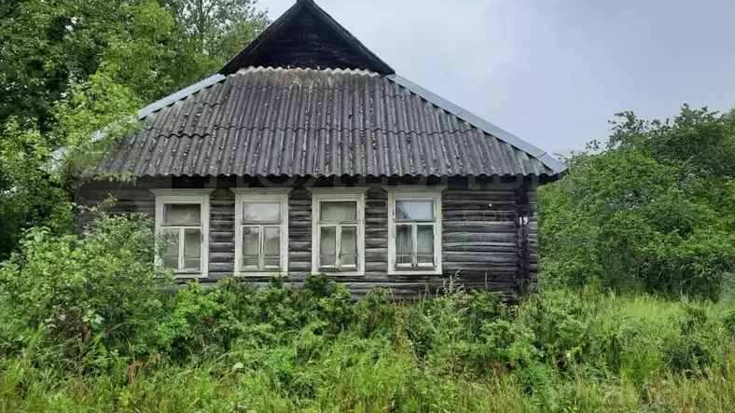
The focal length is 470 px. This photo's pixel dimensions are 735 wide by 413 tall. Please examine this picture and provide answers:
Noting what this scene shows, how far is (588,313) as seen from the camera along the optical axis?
7.03 metres

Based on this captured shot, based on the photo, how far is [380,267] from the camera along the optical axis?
899 centimetres

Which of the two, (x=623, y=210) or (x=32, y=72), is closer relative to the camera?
(x=32, y=72)

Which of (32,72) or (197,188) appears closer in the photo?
(197,188)

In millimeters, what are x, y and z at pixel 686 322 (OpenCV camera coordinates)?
(4553, 1662, 7134)

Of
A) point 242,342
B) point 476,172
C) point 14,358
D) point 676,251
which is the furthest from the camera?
point 676,251

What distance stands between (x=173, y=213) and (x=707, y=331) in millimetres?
8790

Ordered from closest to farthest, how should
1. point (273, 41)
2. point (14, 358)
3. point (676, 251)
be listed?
point (14, 358) < point (273, 41) < point (676, 251)

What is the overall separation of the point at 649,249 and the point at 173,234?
41.6 ft

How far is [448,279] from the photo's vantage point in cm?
898

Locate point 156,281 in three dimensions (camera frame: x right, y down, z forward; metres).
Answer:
(-3.01, 1.06, 6.52)

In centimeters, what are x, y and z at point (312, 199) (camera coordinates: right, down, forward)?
(-107, -14, 903)

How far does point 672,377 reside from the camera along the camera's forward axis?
5.31 meters

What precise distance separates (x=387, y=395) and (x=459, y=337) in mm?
2216

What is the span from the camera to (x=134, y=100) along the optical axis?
929 cm

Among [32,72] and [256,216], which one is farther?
[32,72]

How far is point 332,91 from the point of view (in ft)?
35.2

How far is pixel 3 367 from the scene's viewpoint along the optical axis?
14.7 ft

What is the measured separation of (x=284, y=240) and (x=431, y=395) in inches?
202

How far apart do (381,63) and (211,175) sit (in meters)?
5.31

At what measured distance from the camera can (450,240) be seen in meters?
9.13

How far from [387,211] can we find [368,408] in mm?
5096

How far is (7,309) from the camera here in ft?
16.4
